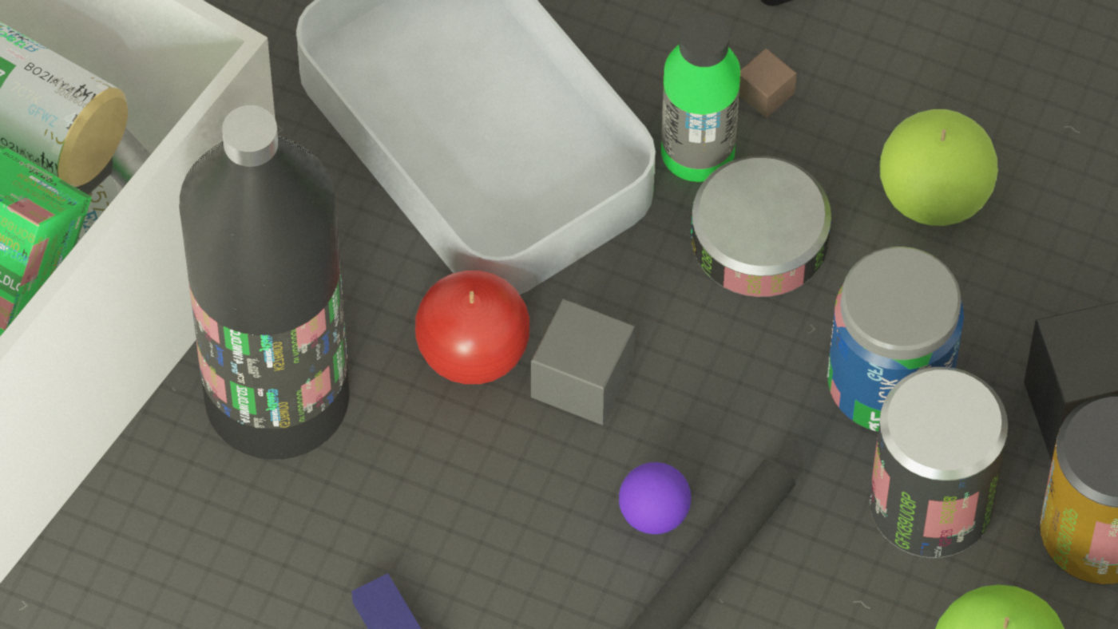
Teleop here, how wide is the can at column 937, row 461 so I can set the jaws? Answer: 0.07 m
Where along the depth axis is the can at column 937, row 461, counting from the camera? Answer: 2.74 m
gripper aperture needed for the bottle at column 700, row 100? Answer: 0.05 m
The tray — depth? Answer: 2.98 m
